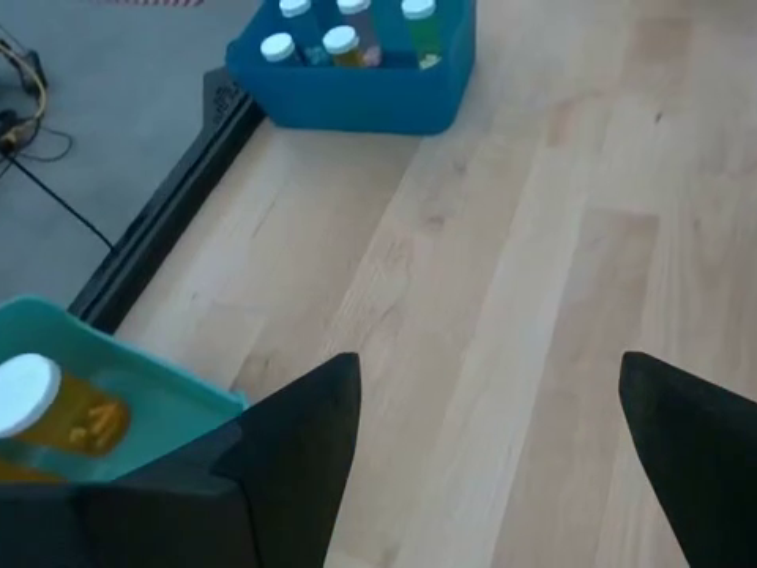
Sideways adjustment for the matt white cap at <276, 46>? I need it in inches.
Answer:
Something like 6 inches to the left.
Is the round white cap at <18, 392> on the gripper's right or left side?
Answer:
Looks like left.
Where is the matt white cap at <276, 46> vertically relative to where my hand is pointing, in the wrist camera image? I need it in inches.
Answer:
Move 4 inches up.
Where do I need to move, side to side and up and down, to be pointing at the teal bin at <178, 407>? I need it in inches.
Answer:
Needs 7 inches to the left and 5 inches down to point at the teal bin at <178, 407>.
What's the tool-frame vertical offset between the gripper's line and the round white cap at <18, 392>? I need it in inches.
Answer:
Around 3 inches down, I think.
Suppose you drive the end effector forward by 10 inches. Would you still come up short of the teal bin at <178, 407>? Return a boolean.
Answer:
False
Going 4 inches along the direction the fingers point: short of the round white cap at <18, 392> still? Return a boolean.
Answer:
True
